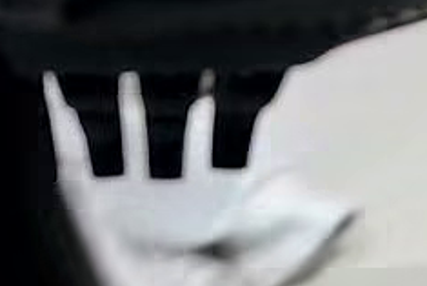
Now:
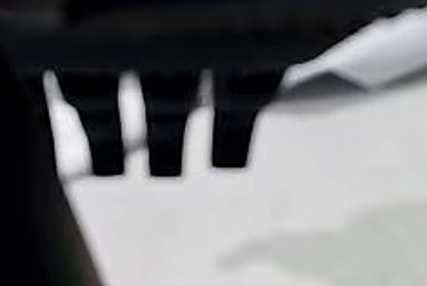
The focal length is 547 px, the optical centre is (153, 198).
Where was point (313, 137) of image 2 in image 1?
[293, 226]
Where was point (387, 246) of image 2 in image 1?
out of view
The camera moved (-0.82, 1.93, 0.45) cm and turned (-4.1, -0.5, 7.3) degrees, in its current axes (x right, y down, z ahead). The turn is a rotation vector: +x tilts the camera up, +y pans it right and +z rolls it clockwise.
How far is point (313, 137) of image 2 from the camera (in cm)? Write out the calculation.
In image 1: (293, 226)
Lens distortion: small
Corrected for the turn = (293, 226) rotated by (4.1, 0.5, -7.3) degrees = (298, 169)
Parallax in y = 169 - 137 = 32 px
Pixels from centre = 169 - 198 = -29 px
Depth = (focal length * move down - pixels from centre * move ahead) / parallax = (547 * 1.93 - (-29) * 0.45) / 32 = (1055.71 - (-13.05)) / 32 = 1068.76 / 32 = 33.4 cm
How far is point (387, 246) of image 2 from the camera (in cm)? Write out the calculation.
In image 1: out of view, so can't triangulate
Estimated depth: about 28.3 cm
